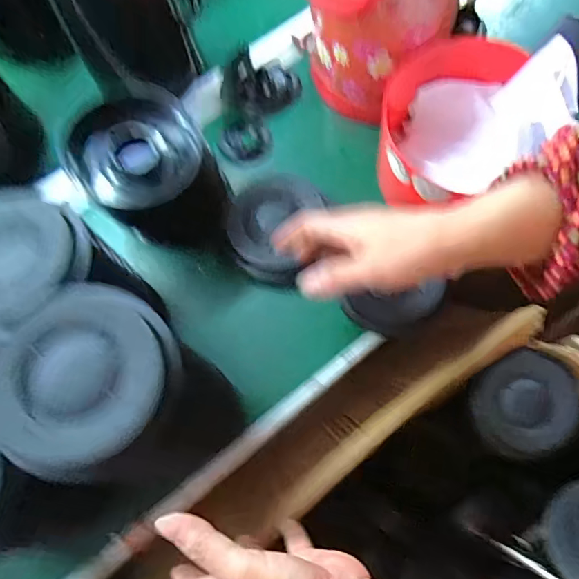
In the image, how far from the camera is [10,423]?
304 millimetres

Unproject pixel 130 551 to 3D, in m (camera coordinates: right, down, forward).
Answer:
(-0.152, 0.257, 0.455)

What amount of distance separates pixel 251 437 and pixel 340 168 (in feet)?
1.045

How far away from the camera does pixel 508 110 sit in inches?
19.07

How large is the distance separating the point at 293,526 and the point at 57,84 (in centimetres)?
55.4

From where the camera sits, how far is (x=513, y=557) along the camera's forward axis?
521mm

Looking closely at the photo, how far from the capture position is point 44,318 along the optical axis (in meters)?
0.336

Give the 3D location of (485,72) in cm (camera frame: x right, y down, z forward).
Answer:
(20.9, -22.5, 50.0)

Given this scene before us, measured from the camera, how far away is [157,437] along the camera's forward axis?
479 mm

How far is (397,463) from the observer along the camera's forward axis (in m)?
0.615

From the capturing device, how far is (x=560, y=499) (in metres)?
0.486

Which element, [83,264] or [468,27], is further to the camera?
[468,27]

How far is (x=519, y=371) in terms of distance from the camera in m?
0.520

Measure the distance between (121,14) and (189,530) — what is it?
520mm

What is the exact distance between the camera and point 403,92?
527 millimetres

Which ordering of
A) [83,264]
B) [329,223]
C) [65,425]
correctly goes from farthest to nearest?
[83,264] → [329,223] → [65,425]

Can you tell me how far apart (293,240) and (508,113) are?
27.5 centimetres

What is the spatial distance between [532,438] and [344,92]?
457mm

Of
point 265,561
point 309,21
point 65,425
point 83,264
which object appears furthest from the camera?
point 309,21

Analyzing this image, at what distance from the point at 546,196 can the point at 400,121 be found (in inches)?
11.07

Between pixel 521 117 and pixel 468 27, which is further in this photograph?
pixel 468 27

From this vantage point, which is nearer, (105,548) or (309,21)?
(105,548)

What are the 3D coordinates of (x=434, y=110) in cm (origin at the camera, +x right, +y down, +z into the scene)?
(17.0, -20.2, 54.9)
